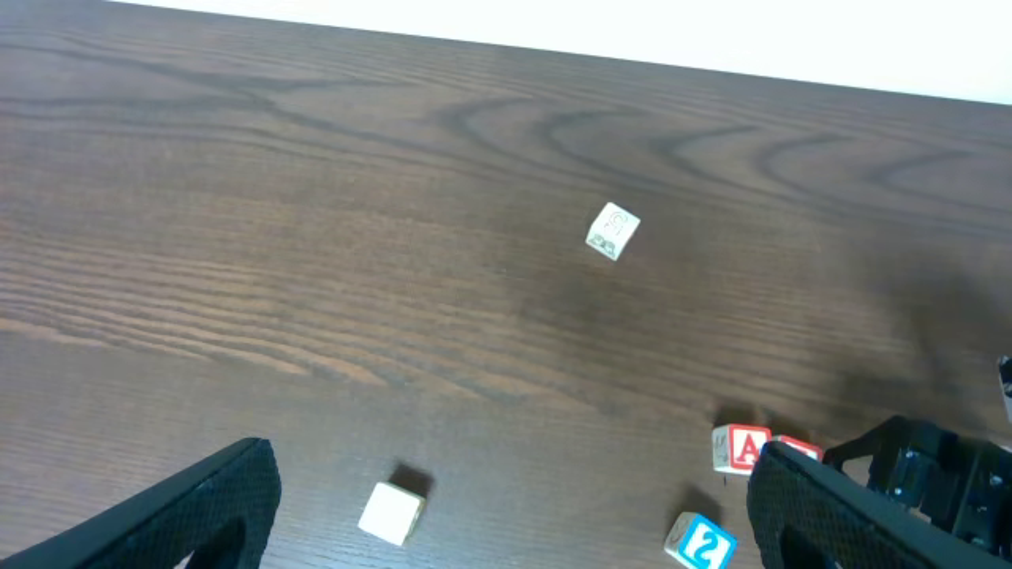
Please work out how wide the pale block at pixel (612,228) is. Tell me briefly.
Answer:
Roughly 30 mm.
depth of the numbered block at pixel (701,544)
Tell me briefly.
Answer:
About 327 mm.
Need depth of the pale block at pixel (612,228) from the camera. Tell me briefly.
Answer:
That's 410 mm.
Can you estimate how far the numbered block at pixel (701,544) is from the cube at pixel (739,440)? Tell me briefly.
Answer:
That's roughly 73 mm.
